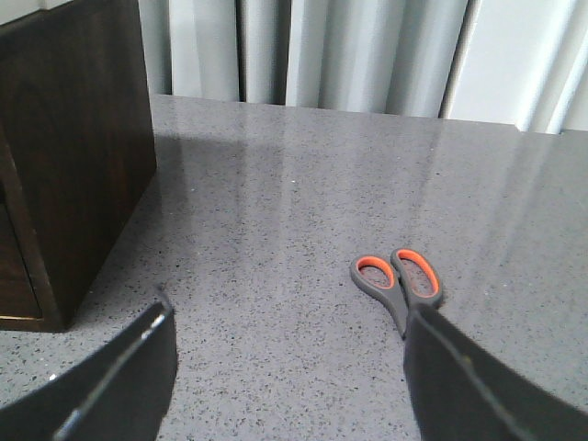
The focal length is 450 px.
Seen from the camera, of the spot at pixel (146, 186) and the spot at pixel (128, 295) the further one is the spot at pixel (146, 186).
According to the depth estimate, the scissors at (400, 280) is 404 mm from the camera.
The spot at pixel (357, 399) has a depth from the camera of 309 mm.
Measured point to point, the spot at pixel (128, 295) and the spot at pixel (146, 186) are 170 mm apart.
